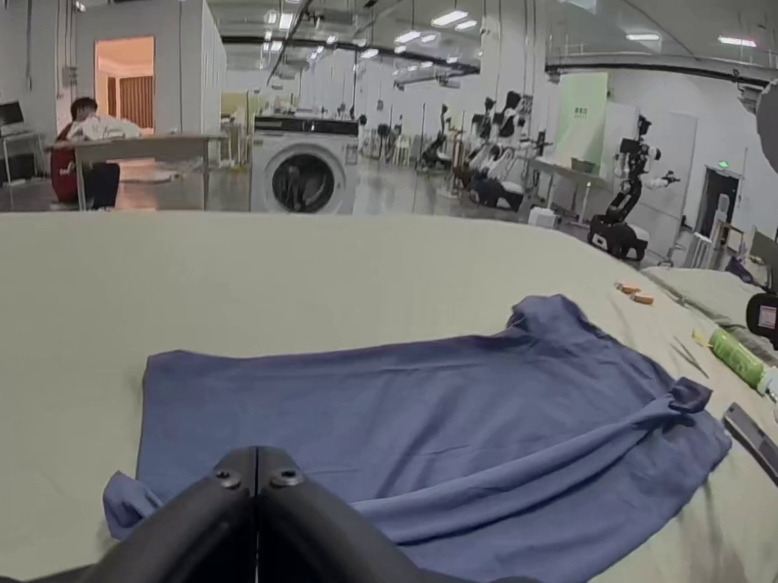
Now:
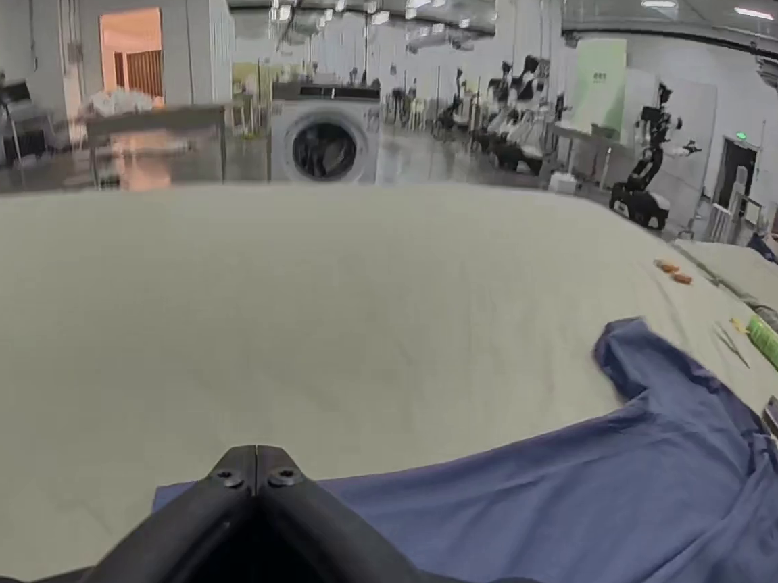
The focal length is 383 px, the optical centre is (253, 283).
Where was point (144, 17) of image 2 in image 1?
[139, 45]
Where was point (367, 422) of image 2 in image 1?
[296, 411]
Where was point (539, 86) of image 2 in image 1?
[520, 121]
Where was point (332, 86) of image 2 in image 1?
[313, 119]
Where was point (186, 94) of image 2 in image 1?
[175, 123]
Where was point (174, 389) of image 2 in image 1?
[130, 378]
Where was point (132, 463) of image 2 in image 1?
[88, 434]
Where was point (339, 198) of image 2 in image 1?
[305, 226]
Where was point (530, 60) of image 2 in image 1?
[513, 96]
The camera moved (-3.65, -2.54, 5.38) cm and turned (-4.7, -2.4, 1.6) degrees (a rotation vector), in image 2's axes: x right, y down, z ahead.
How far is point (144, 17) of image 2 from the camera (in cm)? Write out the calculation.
Match in image 1: (139, 45)
Lens distortion: too large to triangulate
Estimated depth ≈ 552.5 cm
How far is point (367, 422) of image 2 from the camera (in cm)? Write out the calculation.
Match in image 1: (296, 411)
Lens distortion: too large to triangulate
Estimated depth ≈ 29.5 cm
